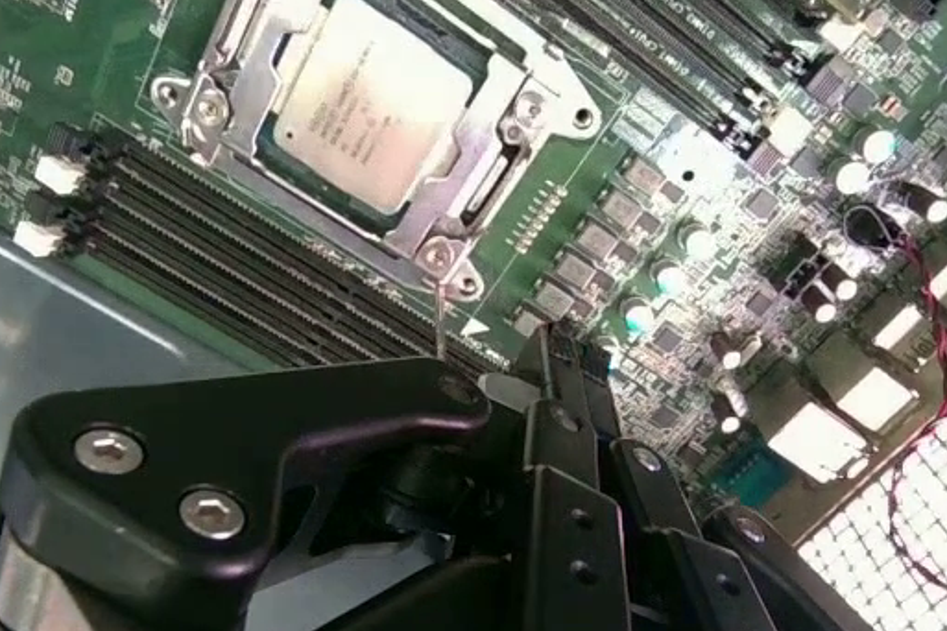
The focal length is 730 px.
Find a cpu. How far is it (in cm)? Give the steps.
Pixel: (360, 95)
Edge pixels: (323, 177), (417, 37)
Size in pixels = √((417 − 323)² + (177 − 37)²) = 169 px
Physical size ≈ 4.2 cm
Depth = focal length × physical size ÷ size in pixels = 730 × 4.2 ÷ 169 = 18.1 cm
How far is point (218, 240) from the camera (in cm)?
20.8
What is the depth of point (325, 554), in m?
0.102
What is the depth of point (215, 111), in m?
0.189
